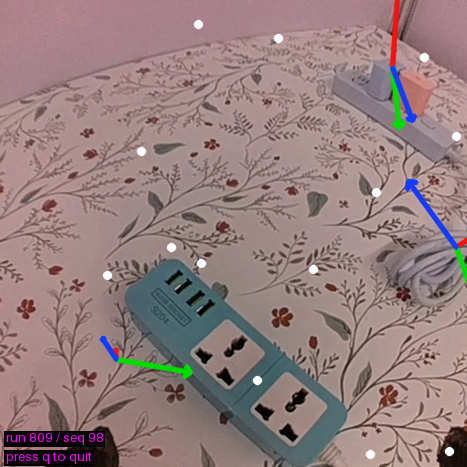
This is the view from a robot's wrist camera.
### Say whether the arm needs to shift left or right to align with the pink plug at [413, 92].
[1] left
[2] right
2

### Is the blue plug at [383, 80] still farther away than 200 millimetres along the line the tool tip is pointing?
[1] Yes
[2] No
1

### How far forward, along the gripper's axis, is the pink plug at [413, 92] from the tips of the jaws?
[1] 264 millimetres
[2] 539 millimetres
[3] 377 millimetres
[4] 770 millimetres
3

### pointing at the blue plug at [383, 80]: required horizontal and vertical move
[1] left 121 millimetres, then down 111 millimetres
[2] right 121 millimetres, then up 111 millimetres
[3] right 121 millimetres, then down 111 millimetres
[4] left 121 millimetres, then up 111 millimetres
2

